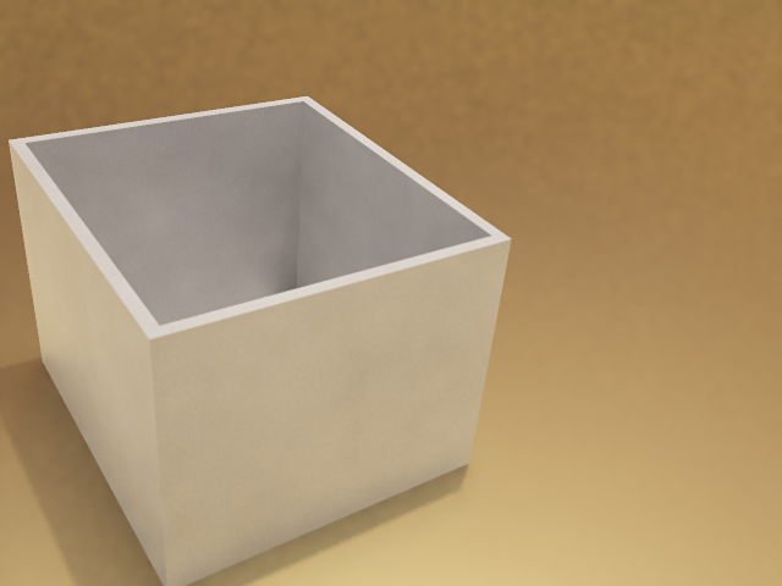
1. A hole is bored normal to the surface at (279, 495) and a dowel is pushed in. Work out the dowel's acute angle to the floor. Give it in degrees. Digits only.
0
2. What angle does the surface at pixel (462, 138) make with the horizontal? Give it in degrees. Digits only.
0
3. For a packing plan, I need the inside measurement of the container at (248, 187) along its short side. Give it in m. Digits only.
0.087
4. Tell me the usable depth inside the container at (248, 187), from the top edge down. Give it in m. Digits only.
0.073
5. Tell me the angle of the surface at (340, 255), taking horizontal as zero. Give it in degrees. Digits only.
90
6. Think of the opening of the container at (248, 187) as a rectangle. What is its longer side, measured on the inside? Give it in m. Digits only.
0.097
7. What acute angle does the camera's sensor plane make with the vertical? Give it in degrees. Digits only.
33
